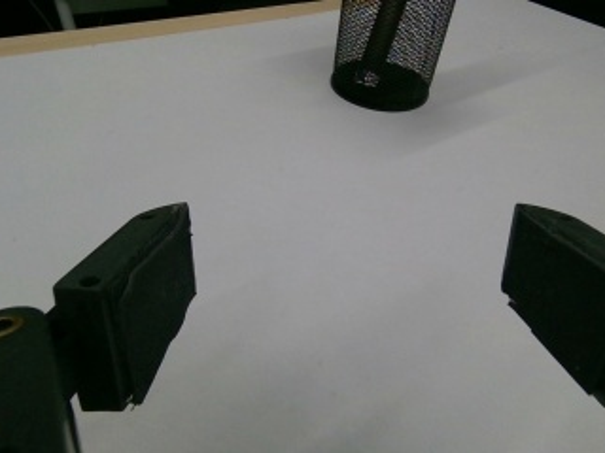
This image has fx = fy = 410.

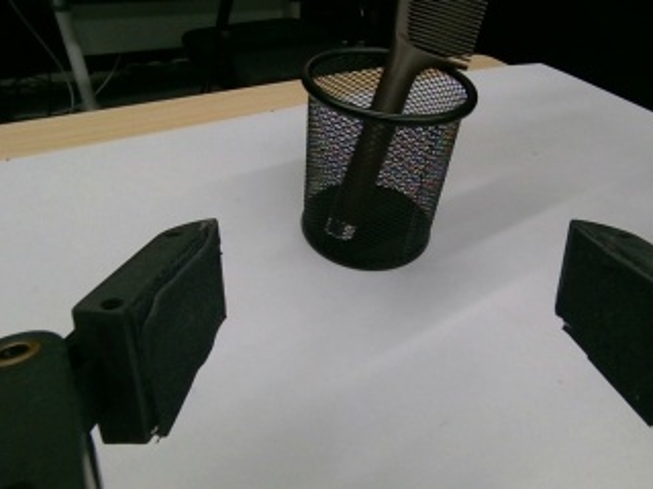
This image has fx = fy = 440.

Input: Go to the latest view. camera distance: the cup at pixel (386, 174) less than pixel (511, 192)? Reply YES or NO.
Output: YES
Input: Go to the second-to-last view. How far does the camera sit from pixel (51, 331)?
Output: Its depth is about 7.1 cm.
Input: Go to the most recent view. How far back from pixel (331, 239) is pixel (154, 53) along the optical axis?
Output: Estimated 169.5 cm.
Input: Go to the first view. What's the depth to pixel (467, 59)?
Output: About 40.9 cm from the camera.
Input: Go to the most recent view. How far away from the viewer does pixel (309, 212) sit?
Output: Pixel (309, 212) sits about 26.4 cm away.
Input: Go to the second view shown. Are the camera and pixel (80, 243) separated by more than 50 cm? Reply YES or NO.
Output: NO
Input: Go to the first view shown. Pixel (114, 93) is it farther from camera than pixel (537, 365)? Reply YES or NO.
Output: YES
